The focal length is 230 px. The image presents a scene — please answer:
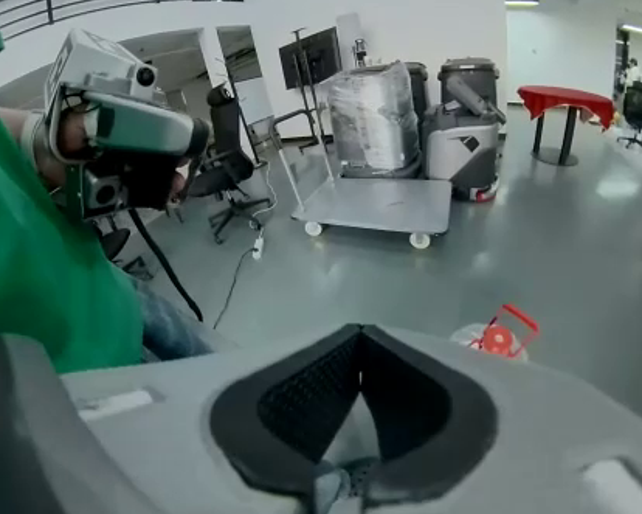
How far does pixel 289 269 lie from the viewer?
1.568 meters

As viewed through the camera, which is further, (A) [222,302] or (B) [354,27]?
(B) [354,27]

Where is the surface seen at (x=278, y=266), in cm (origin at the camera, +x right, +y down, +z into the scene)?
(-29.1, 6.6, 162.0)

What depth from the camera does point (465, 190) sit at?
1.505 meters

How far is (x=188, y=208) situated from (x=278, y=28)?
3.166 m

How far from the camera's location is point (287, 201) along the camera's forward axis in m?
2.316

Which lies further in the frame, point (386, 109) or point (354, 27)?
point (354, 27)

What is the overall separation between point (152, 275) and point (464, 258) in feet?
8.010

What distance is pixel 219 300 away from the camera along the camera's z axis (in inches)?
59.76

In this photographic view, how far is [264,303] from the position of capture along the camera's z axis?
55.23 inches

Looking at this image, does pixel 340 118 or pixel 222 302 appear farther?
pixel 340 118

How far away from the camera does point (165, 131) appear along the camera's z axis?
126mm

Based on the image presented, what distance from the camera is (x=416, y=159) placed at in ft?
6.046

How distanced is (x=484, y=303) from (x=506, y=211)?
0.868 metres

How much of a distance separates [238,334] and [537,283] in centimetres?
163.6

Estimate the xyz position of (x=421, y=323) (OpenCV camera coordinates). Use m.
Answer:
(0.459, 0.327, 1.038)

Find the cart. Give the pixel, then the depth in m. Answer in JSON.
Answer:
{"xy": [369, 207], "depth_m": 1.523}

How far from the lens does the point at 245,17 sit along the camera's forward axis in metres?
2.794
